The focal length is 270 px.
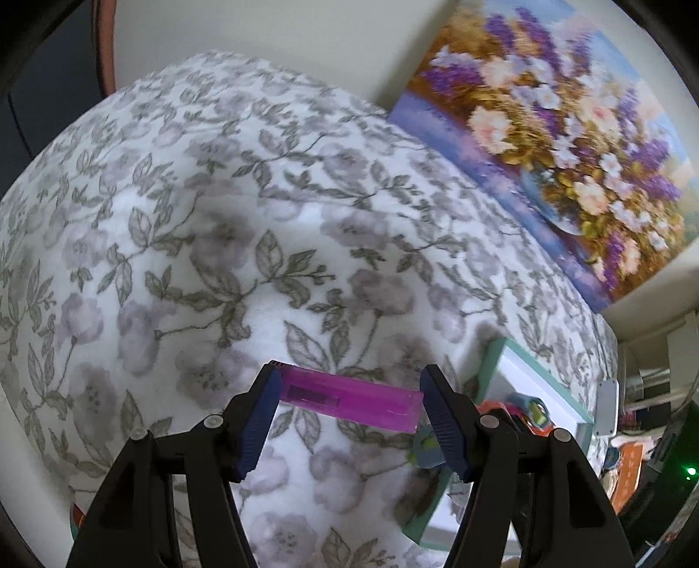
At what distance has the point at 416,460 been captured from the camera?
200mm

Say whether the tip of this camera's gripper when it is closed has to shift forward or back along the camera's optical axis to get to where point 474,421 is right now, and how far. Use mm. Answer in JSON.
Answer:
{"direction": "back", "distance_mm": 47}

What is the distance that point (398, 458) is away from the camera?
203 millimetres

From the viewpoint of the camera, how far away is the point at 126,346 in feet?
0.540

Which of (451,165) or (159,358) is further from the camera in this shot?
(451,165)

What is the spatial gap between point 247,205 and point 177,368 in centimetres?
15.9

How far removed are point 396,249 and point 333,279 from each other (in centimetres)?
8.0

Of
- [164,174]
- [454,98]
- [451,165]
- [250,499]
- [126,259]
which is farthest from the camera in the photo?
[451,165]

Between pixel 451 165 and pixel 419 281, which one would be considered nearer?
pixel 419 281

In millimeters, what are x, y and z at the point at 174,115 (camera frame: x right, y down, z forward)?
(-253, -270, 258)

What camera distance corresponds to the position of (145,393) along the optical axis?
0.159m

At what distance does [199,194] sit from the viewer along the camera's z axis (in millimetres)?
227

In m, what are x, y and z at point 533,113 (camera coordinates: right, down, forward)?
(0.272, -0.273, 0.249)

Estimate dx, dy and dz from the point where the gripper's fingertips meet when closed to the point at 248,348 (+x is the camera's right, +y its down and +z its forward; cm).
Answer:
(-7.9, 0.3, 7.0)

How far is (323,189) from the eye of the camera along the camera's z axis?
277 mm

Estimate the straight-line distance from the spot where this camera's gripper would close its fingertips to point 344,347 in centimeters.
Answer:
9.4

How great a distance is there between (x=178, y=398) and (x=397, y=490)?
20.0 cm

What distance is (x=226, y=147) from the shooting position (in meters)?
0.262

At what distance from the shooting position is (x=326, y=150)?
30.3 centimetres

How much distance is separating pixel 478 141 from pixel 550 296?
273 millimetres

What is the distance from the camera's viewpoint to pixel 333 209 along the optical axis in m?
0.256

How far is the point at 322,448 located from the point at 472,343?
187mm

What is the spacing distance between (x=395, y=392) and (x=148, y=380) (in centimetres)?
18.8

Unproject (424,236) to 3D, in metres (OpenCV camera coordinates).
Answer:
(0.085, -0.071, 0.285)

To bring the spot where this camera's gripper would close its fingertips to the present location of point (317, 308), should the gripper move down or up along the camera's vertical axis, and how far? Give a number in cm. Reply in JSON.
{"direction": "up", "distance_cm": 2.8}

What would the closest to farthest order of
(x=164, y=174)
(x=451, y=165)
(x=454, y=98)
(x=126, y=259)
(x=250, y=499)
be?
(x=250, y=499), (x=126, y=259), (x=164, y=174), (x=454, y=98), (x=451, y=165)

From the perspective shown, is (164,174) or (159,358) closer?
(159,358)
